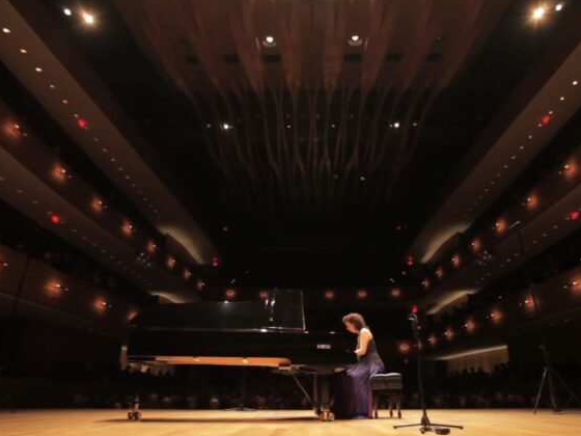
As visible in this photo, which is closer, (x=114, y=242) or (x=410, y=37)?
(x=410, y=37)

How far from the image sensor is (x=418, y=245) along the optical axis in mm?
16377

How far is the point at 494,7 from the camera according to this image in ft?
22.4

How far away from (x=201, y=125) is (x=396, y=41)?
15.1 ft

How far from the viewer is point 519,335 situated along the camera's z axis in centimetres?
1352

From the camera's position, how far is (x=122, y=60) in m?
9.23

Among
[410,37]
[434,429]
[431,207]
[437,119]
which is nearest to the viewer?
[434,429]

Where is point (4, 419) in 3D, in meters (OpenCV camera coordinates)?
(-3.22, 2.28, 4.87)

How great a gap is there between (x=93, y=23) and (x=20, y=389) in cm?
771

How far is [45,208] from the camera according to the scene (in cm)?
1057

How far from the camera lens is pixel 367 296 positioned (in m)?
17.7

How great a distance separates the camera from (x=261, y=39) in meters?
7.60

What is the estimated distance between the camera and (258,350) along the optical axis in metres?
4.15

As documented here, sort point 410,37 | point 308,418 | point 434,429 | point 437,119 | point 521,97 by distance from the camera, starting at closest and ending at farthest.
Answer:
point 434,429
point 308,418
point 410,37
point 521,97
point 437,119

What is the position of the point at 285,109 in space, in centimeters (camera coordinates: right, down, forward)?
(-10, -256, 991)

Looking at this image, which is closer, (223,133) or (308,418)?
(308,418)

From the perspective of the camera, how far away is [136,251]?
1295cm

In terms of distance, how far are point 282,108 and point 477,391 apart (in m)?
8.69

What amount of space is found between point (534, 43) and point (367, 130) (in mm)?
3939

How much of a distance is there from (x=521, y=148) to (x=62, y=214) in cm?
1165

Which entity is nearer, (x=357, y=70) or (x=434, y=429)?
(x=434, y=429)

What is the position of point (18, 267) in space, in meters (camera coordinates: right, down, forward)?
(-6.15, 1.12, 9.78)

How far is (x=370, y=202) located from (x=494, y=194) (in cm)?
376
